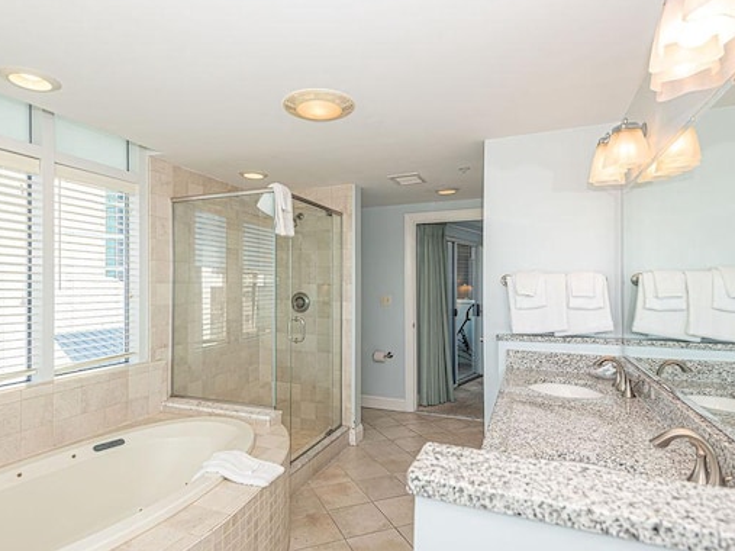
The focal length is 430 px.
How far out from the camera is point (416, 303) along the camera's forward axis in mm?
4794

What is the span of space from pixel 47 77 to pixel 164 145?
3.04ft

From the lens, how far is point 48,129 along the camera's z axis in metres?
2.20

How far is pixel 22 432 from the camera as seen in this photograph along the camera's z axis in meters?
2.02

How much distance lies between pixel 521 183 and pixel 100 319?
104 inches

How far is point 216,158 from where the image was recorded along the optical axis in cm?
294

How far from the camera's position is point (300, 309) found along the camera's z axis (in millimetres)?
3405

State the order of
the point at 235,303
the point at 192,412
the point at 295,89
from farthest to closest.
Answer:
1. the point at 235,303
2. the point at 192,412
3. the point at 295,89

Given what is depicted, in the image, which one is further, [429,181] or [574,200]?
[429,181]

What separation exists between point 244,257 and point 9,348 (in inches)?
62.0

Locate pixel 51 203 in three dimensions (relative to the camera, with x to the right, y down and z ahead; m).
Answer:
(-1.70, -0.39, 2.21)

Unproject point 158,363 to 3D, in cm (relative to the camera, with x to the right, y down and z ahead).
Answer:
(-144, 60, 286)

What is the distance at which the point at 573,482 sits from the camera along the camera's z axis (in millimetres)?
695

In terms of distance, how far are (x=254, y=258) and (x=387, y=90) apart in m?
1.74

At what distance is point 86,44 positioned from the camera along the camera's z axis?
1.50 meters

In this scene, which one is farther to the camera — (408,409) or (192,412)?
(408,409)

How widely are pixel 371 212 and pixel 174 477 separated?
3326 mm

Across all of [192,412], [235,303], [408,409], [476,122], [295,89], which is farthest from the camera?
[408,409]

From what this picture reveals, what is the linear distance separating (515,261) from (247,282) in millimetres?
1932

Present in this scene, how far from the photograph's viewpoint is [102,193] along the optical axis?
256 cm

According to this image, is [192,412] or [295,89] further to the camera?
[192,412]

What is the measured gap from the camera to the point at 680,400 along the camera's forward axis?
4.83 feet

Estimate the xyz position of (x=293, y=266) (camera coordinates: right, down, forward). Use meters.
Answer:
(-0.57, -0.07, 3.25)
